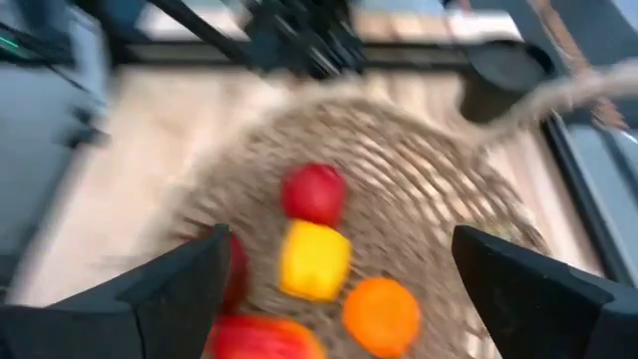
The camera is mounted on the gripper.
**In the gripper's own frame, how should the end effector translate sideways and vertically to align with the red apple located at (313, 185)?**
Move the gripper 0.014 m left and 0.077 m down.

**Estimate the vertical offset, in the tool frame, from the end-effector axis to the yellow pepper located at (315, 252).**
Move the gripper 0.129 m down.

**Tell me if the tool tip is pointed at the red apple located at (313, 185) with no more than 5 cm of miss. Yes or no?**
no

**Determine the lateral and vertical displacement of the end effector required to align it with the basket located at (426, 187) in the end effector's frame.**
To center the basket located at (426, 187) on the tool axis, the gripper moves 0.105 m right and 0.071 m down.

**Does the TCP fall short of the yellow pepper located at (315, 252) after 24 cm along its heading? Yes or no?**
no

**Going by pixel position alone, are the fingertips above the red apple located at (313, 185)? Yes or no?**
No.

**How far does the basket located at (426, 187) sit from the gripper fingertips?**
The gap is 0.255 m.

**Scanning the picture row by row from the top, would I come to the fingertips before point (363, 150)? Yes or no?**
No.

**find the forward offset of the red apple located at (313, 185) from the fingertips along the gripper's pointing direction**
The red apple located at (313, 185): 0.242 m.

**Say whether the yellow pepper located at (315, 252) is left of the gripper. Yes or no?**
yes

